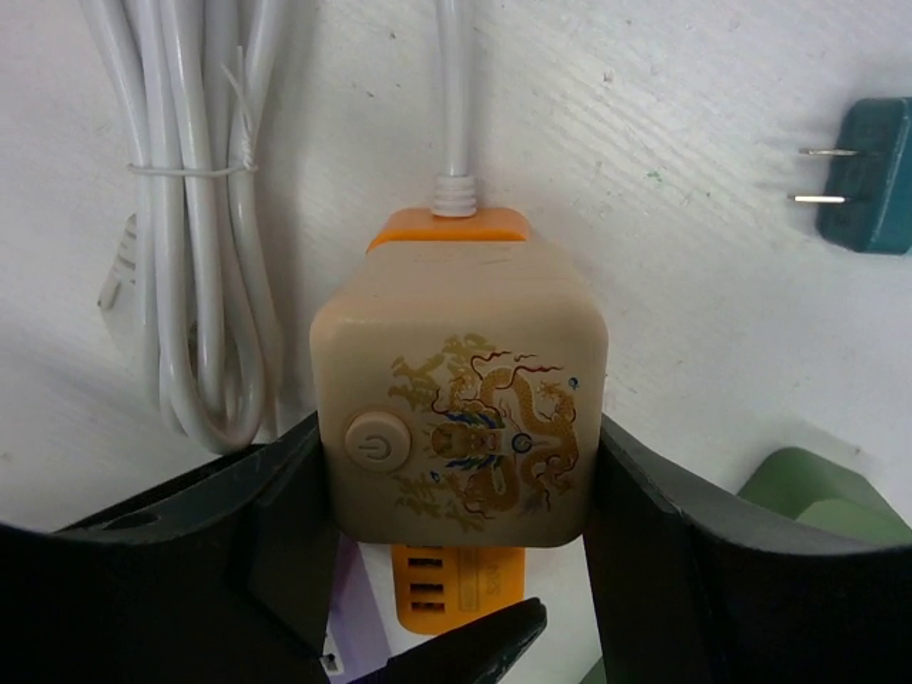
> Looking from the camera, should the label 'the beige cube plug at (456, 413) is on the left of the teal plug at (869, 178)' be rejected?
No
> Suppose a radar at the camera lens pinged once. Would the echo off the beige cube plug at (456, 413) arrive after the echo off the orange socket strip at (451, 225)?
No
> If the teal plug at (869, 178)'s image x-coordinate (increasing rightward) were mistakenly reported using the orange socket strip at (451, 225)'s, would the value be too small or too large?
Too small
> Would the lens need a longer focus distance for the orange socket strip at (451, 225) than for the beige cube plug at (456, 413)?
Yes
